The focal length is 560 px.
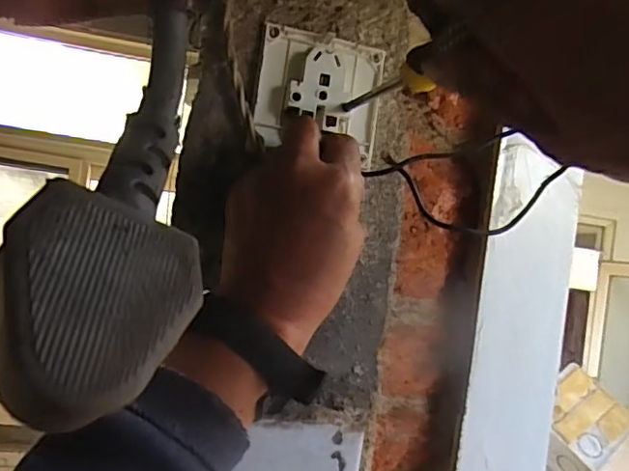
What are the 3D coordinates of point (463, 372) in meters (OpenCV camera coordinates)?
(0.110, 0.101, 0.415)

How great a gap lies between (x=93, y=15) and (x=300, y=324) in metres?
2.508

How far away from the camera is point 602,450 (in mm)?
458

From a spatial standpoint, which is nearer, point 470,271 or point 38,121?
point 470,271

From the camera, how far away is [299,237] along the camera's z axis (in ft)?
0.960

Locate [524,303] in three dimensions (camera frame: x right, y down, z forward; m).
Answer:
(0.159, 0.052, 0.427)

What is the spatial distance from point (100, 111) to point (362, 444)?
236.3cm

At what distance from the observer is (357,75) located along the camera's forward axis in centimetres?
39.2

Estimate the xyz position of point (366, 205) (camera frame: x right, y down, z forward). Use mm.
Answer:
(37, -21, 396)

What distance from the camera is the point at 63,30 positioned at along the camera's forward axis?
240.8cm

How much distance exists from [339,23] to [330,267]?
0.192 meters

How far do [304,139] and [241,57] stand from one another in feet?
0.330

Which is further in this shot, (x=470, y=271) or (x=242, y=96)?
(x=470, y=271)

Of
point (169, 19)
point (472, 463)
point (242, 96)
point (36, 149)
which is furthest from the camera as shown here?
point (36, 149)

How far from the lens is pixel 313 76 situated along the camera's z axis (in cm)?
37.0

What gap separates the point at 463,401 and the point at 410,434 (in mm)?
47

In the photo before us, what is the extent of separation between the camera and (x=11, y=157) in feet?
7.410

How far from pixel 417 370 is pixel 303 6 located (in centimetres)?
27.6

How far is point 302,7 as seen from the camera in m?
0.388

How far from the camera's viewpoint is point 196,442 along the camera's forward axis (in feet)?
0.776

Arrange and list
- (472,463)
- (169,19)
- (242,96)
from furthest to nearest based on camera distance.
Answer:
(472,463), (242,96), (169,19)

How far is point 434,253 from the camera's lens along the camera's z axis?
42.5 cm

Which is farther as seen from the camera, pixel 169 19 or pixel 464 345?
pixel 464 345
